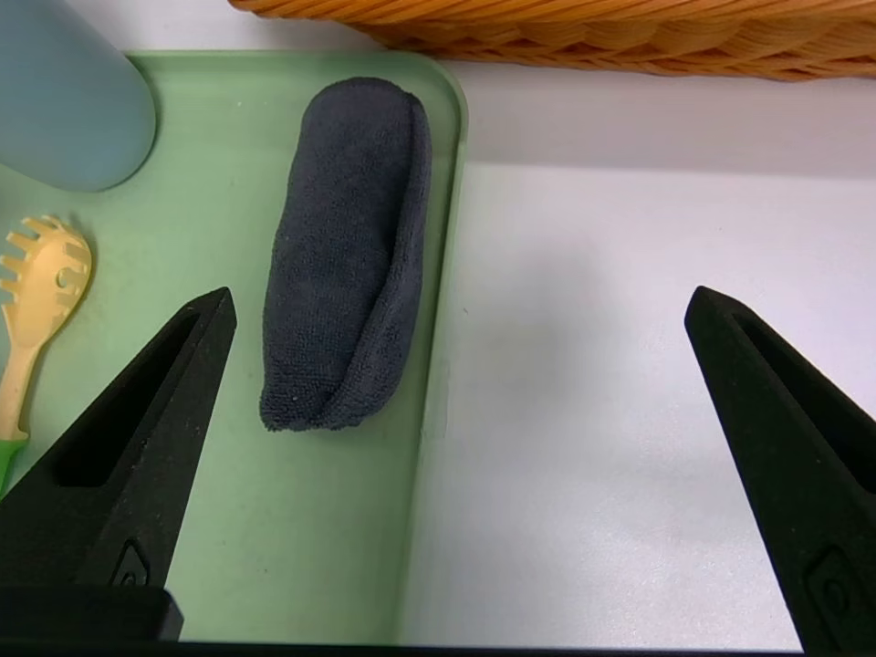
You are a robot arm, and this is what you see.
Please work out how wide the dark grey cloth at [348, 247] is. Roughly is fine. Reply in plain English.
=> Side to side, the width of the dark grey cloth at [348, 247] is about 5 centimetres.
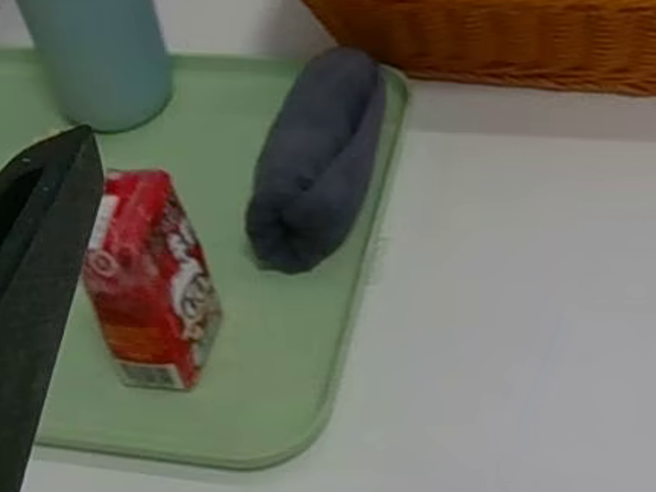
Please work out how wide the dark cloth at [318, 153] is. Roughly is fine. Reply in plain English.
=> Side to side, the width of the dark cloth at [318, 153] is about 5 centimetres.
